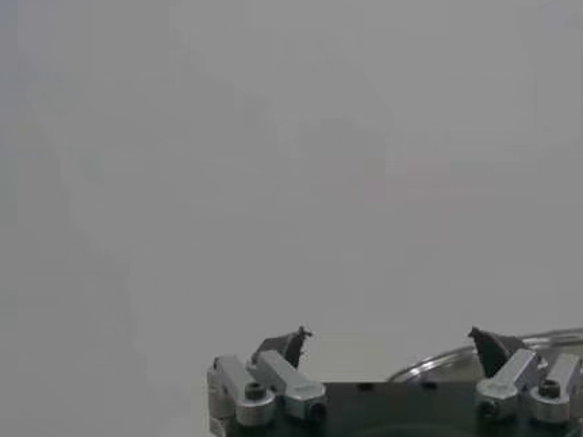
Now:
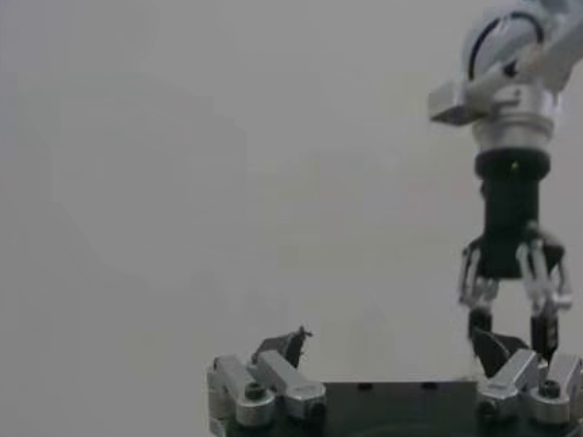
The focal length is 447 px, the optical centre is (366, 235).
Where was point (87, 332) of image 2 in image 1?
[123, 306]
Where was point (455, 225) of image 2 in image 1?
[475, 195]
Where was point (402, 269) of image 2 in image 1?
[423, 241]
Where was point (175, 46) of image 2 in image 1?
[193, 25]
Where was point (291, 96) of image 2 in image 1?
[309, 71]
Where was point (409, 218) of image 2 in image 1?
[429, 190]
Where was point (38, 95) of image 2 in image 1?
[65, 79]
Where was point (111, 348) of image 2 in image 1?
[147, 321]
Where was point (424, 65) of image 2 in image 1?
[441, 35]
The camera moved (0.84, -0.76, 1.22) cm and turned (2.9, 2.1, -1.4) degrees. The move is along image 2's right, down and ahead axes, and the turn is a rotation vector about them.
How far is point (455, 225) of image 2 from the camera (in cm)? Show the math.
In image 1: (475, 195)
Lens distortion: small
Corrected for the turn = (475, 195) rotated by (-2.9, -2.1, 1.4) degrees = (458, 220)
Disparity in y = 220 - 225 = -5 px, too small to triangulate
Estimated depth ~ 75.4 cm
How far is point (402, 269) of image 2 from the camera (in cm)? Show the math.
In image 1: (423, 241)
Lens distortion: small
Corrected for the turn = (423, 241) rotated by (-2.9, -2.1, 1.4) degrees = (406, 265)
Disparity in x = 406 - 402 = 4 px, too small to triangulate
Estimated depth ~ 72.4 cm
